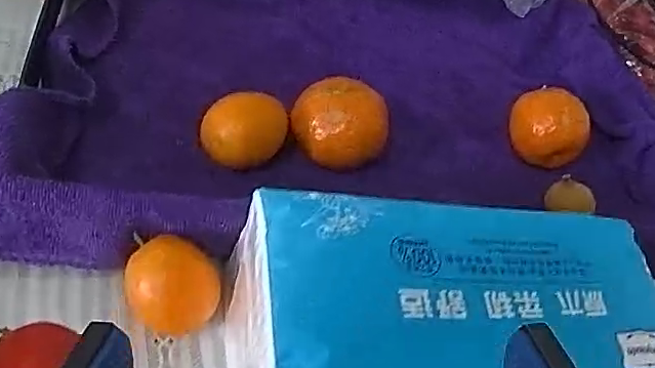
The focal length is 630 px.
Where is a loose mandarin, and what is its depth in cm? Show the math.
Position in the image: (173, 283)
Edges: (122, 285), (222, 285)
Size in the image = 222 - 122 = 100 px
True size: about 3.4 cm
Distance = focal length * true size / size in the image = 630 * 3.4 / 100 = 21.4 cm
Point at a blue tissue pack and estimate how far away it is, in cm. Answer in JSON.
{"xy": [455, 339], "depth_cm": 17.3}
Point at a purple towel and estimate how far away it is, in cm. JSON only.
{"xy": [312, 32], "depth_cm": 34.9}
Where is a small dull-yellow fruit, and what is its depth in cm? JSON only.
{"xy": [570, 196], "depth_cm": 29.0}
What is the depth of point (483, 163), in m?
0.31
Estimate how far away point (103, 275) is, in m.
0.22
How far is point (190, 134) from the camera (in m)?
0.27
